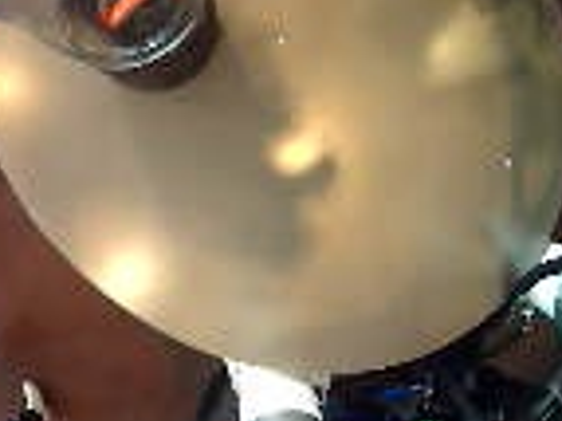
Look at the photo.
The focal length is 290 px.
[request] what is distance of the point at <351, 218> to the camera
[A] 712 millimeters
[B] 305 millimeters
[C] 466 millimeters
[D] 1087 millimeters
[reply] B
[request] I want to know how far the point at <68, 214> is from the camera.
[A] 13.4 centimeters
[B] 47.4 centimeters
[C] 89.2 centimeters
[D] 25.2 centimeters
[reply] D
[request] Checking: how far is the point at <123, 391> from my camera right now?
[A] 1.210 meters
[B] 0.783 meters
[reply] A
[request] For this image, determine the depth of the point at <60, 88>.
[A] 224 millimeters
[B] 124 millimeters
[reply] A
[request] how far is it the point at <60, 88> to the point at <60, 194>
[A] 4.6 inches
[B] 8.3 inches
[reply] A
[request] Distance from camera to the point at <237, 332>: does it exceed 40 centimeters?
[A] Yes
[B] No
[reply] B
